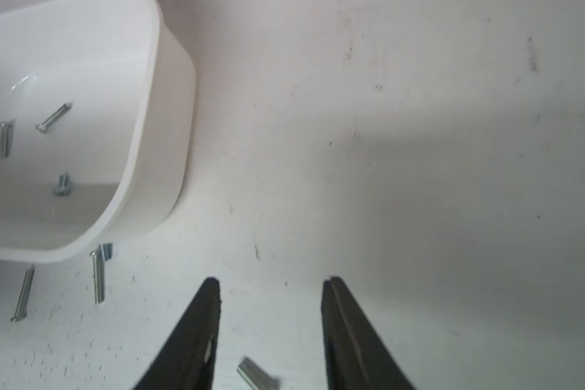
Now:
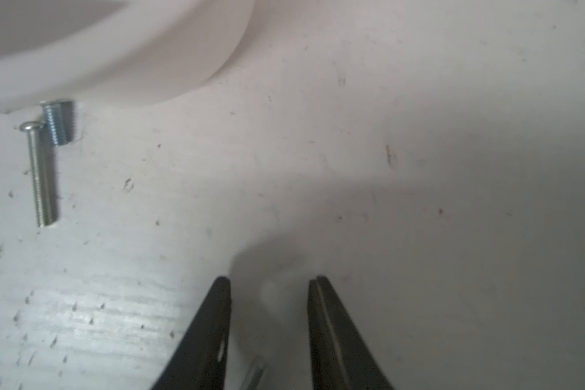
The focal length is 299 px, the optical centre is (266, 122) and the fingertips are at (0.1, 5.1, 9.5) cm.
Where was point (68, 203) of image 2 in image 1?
[108, 291]
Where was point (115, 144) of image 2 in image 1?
[129, 258]
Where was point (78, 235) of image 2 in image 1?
[112, 308]
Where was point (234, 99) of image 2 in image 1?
[180, 226]
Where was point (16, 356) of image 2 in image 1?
[85, 375]
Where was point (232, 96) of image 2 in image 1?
[180, 224]
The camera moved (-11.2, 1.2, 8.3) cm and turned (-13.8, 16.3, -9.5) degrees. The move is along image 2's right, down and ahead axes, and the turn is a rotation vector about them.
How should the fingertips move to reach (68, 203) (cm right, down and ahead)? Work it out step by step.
In image 1: (108, 291)
Lens distortion: small
With the camera's turn undone = (108, 291) rotated by (13.8, -16.3, 9.5) degrees = (-24, 194)
Shift in x = -24 - 68 = -92 px
Pixels from centre = -24 - 266 = -290 px
Depth = (focal length × move right - pixels from centre × move ahead) / shift = (299 × (-11.2) - (-290) × 8.3) / (-92) = (-3348.8 - (-2407)) / (-92) = -941.8 / (-92) = 10.2 cm
Right of the camera ≈ -6.8 cm
Down from the camera ≈ 2.6 cm
From the fingertips = (right, down, depth) - fingertips = (-6.8, 2.6, 10.2) - (0.1, 5.1, 9.5) = (-6.9, -2.5, 0.7) cm
Is that point where the fingertips would close? no
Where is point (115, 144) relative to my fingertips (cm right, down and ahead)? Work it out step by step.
In image 1: (129, 258)
Lens distortion: small
With the camera's turn undone = (129, 258) rotated by (13.8, -16.3, 9.5) degrees = (5, 162)
Shift in x = 5 - 115 = -110 px
Pixels from centre = 5 - 266 = -261 px
Depth = (focal length × move right - pixels from centre × move ahead) / shift = (299 × (-11.2) - (-261) × 8.3) / (-110) = (-3348.8 - (-2166.3)) / (-110) = -1182.5 / (-110) = 10.8 cm
Right of the camera = (x - centre x) × depth / focal length = (115 - 266) × 10.8 / 299 = -5.5 cm
Down from the camera = (y - centre y) × depth / focal length = (144 - 122) × 10.8 / 299 = 0.8 cm
From the fingertips = (right, down, depth) - fingertips = (-5.5, 0.8, 10.8) - (0.1, 5.1, 9.5) = (-5.6, -4.3, 1.3) cm
Is that point where the fingertips would close? no
